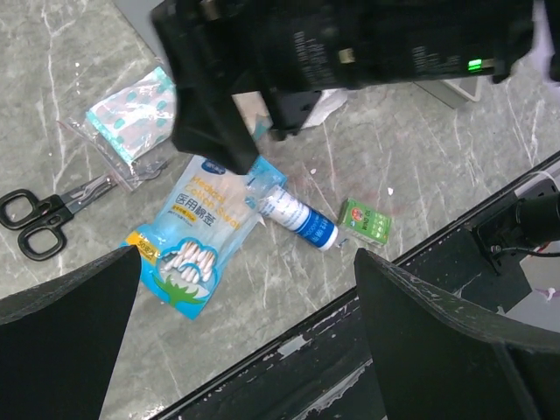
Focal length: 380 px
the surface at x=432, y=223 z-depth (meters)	0.48
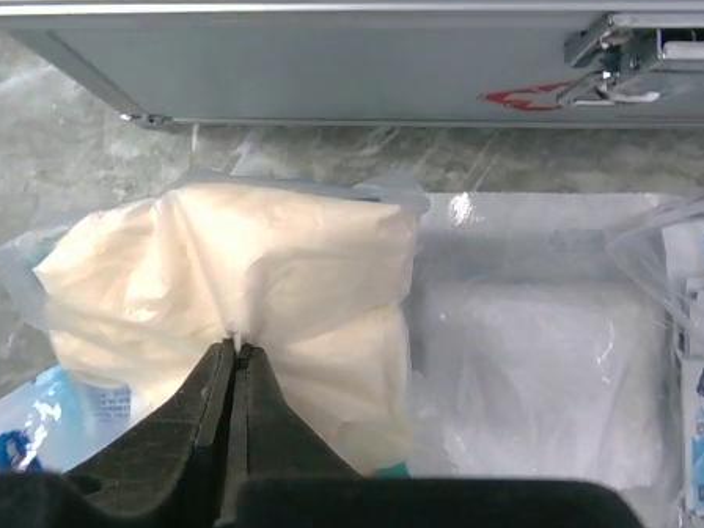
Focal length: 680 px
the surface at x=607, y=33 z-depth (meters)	0.13
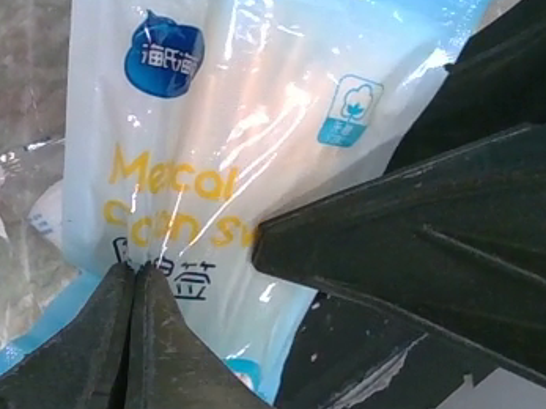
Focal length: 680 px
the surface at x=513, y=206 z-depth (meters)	0.15
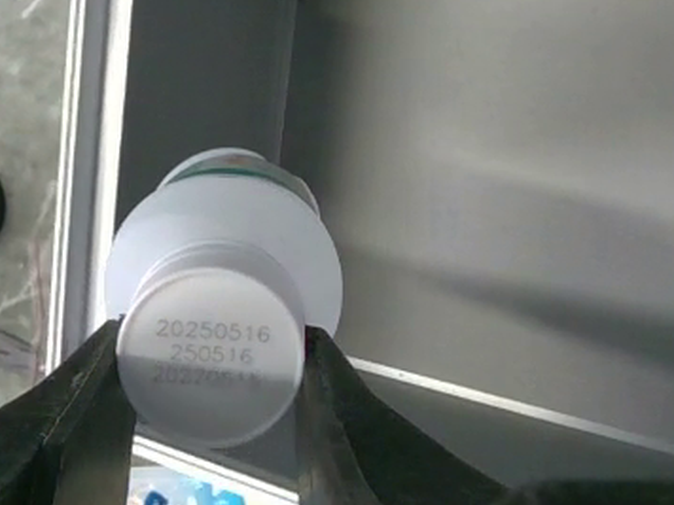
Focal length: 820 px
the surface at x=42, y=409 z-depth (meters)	0.10
